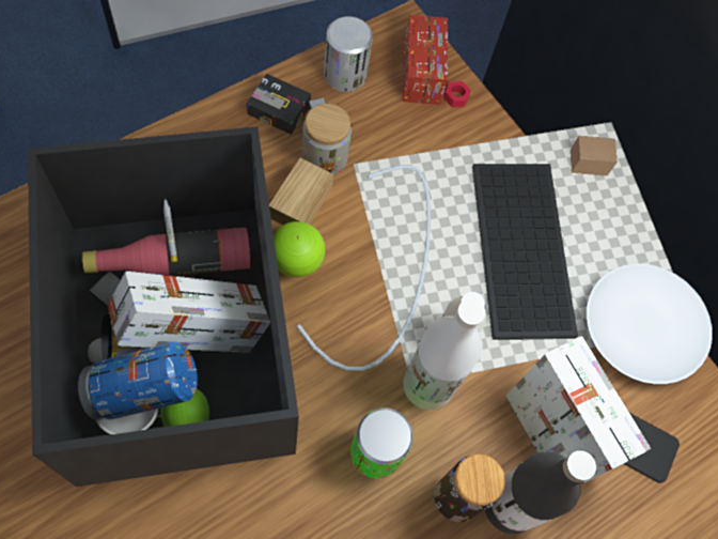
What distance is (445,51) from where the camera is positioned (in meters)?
1.388

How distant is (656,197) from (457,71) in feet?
1.698

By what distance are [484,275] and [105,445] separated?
0.632 m

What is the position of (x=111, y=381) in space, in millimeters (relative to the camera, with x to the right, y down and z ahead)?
(-310, 140, 1046)

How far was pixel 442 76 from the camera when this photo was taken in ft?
4.487

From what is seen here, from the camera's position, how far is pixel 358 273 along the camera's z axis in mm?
1293

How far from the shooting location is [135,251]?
3.852ft

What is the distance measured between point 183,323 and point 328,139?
370 mm

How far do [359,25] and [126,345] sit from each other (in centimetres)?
63.9

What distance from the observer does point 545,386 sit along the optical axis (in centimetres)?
109.0

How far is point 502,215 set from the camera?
4.383 ft

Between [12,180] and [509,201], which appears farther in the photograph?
[12,180]

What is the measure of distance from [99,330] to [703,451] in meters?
0.897

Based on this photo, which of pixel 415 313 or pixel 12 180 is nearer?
pixel 415 313

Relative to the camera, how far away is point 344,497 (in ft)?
3.792

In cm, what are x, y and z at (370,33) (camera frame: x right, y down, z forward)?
(1.8, -37.7, 134.3)

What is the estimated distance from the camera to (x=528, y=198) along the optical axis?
1353mm

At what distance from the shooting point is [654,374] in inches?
49.10

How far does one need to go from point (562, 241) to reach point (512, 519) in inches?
18.23

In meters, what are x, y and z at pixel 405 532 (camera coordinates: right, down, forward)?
(0.063, 0.358, 1.145)
